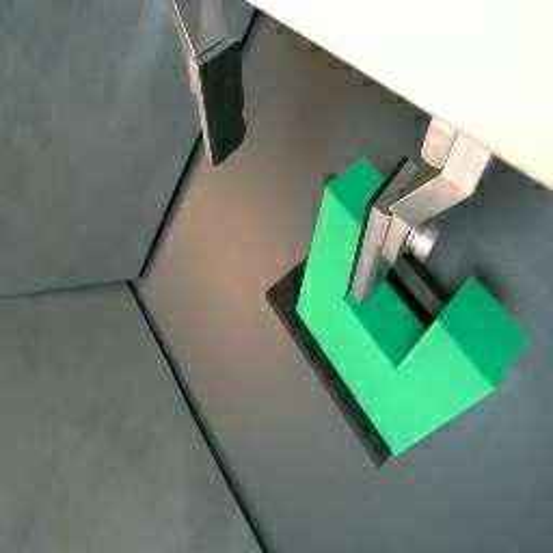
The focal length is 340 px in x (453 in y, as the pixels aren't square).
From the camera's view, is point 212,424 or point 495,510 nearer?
point 495,510

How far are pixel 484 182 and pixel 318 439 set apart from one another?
0.188 metres

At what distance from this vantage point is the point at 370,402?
217 mm

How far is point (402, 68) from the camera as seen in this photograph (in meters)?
0.061

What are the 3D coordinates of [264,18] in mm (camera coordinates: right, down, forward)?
(-5, -170, 295)

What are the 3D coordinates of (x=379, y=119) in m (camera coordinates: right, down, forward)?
(0.080, -0.086, 0.246)

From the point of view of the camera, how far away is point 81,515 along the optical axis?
0.311 meters

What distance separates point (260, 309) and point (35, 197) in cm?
25.3

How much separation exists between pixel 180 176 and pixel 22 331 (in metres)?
0.224

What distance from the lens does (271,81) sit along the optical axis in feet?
0.963

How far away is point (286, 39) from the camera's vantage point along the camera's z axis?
285 mm

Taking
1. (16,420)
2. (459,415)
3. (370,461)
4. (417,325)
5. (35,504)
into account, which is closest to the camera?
(417,325)

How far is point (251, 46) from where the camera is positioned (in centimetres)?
30.3

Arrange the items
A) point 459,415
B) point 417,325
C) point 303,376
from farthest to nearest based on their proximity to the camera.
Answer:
point 303,376 > point 459,415 > point 417,325

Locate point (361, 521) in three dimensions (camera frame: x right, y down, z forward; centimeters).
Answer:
(7.1, 14.4, 26.1)

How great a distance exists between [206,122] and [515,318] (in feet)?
0.659

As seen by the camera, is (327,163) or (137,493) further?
(137,493)

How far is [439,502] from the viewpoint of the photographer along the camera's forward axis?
0.231 metres

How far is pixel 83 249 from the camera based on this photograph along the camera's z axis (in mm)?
372

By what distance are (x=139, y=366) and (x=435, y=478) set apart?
0.954ft

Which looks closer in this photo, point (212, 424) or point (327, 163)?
point (327, 163)

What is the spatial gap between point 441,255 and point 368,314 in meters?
0.073

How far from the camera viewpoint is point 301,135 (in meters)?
0.280
